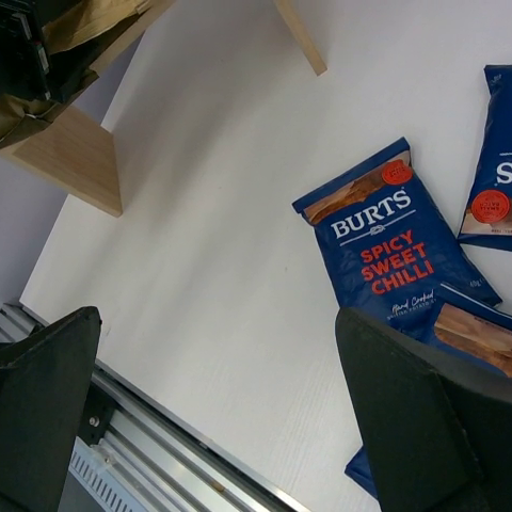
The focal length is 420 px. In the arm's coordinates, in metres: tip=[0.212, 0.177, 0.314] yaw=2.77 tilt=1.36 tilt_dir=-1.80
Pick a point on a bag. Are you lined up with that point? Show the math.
Bag: at (511, 210)
Going straight down, the gripper lands at: (411, 398)
Gap right in the picture ~ 0.115 m
Gap up in the picture ~ 0.142 m
Picture right, in the arm's axes = (cos(yaw), sin(yaw)) = (cos(2.77), sin(2.77)) = (-0.932, 0.363)
Picture up, in the arm's axes = (-sin(yaw), cos(yaw)) = (-0.363, -0.932)
Move = gap right * picture right + gap up * picture up = 0.115 * (-0.932, 0.363) + 0.142 * (-0.363, -0.932) = (-0.159, -0.091) m
Goal = tip + move = (0.212, 0.177) + (-0.159, -0.091) = (0.053, 0.086) m
Distance to move = sqrt((-0.159)**2 + (-0.091)**2) = 0.183 m
Lined up (within 0.02 m)? 0.183 >= 0.02, so no
